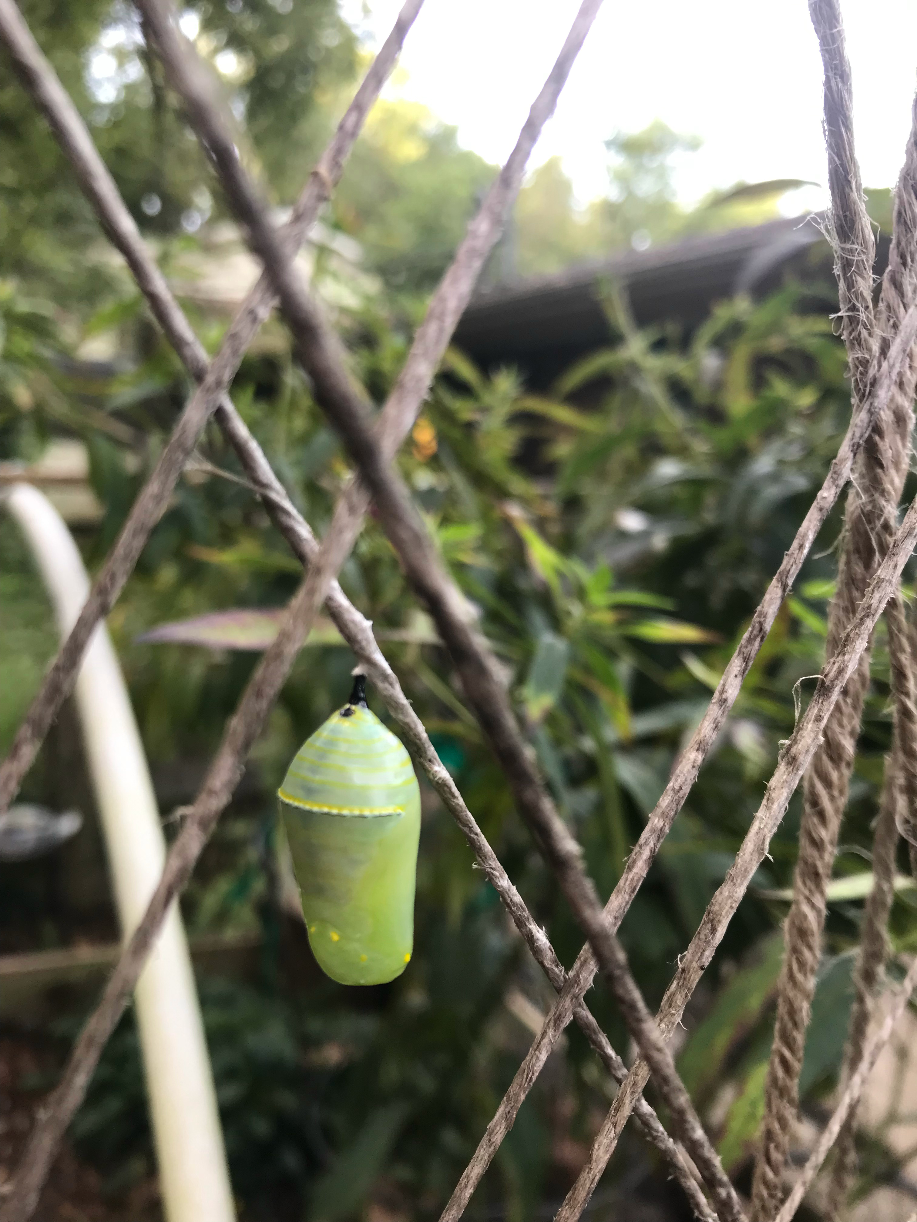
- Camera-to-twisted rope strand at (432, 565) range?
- 2.9 inches.
